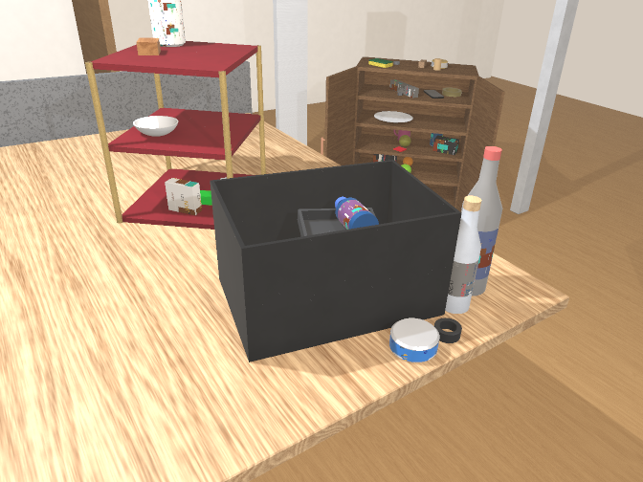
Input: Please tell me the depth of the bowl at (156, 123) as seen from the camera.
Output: 1.31 m
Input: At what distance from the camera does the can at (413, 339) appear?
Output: 0.88 m
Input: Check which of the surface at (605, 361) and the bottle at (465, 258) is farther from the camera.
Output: The surface at (605, 361)
